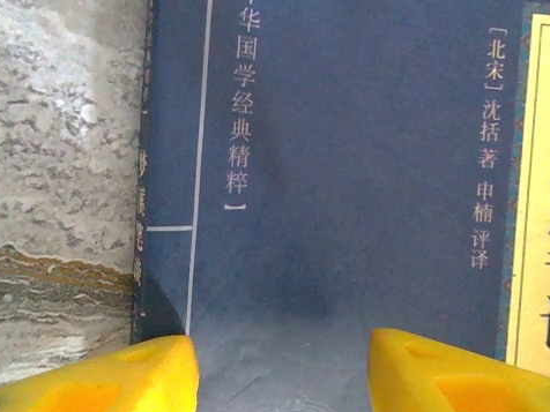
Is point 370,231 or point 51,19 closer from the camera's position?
point 51,19

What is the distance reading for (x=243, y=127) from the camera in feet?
0.290

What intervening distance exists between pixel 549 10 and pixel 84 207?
4.45 inches

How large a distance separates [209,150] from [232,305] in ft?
0.108

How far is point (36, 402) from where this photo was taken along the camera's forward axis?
66mm

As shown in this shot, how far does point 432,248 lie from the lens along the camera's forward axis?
106mm

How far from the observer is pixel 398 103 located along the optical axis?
0.100m

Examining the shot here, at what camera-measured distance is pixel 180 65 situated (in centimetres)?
8.2

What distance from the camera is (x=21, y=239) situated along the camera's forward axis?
0.081 metres

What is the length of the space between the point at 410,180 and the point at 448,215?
1.3 cm

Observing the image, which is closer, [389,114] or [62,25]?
[62,25]

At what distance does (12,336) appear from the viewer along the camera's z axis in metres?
0.084

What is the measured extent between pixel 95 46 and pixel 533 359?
120 mm

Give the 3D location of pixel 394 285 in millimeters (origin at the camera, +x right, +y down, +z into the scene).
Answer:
(27, 18, 105)

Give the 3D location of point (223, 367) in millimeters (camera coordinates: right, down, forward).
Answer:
(-11, 35, 99)

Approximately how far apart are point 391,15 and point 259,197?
49 mm

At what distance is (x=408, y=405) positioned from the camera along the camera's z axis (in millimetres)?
69

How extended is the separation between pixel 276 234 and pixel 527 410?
52 millimetres

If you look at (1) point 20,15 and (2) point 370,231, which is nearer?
(1) point 20,15

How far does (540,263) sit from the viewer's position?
11.0 cm

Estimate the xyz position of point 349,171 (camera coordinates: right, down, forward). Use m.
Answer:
(0.016, -0.008, 0.099)
